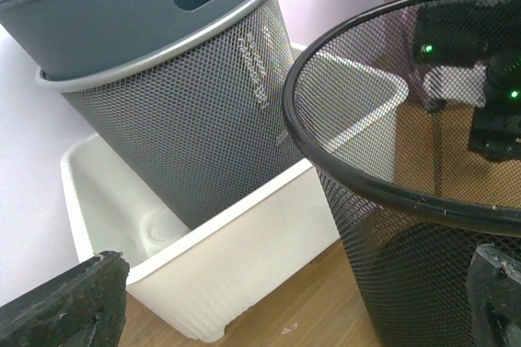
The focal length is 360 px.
Approach-axis distance from fingertips to the dark plastic bin at column 130, row 1, please. Roughly is fine.
Answer: About 17 cm.
Which way must you shift to be aligned with the dark plastic bin at column 130, row 1: left or right?
Answer: The answer is left.
What up/down adjustment of the end effector, in its own frame, centers it on the dark plastic bin at column 130, row 1? Roughly is fine.
Answer: 6 cm up.
